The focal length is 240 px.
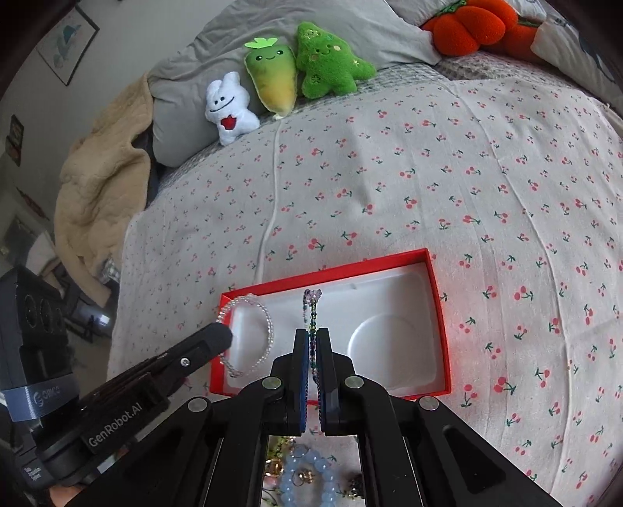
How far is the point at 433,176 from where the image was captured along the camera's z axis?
22.7 centimetres

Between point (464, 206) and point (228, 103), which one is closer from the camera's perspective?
point (464, 206)

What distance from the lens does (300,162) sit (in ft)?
1.01

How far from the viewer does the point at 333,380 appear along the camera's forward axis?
0.263ft

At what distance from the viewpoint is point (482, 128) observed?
205mm

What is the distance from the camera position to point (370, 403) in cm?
6.6

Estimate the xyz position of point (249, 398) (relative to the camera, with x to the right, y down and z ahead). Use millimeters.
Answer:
(-21, 41, 69)

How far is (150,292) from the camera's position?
39.0cm

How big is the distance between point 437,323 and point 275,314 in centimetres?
12.8

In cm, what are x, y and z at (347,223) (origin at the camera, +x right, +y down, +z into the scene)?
(3.5, -5.2, 23.9)

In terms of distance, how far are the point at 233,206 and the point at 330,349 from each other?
1.033ft

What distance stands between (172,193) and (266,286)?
1.333 feet

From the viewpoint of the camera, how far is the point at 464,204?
7.85 inches

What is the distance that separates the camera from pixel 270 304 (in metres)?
0.20

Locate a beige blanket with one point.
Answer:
(101, 187)

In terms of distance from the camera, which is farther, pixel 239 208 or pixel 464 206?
pixel 239 208

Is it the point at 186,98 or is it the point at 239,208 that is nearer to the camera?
the point at 239,208

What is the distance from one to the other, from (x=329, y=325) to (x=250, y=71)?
545 mm
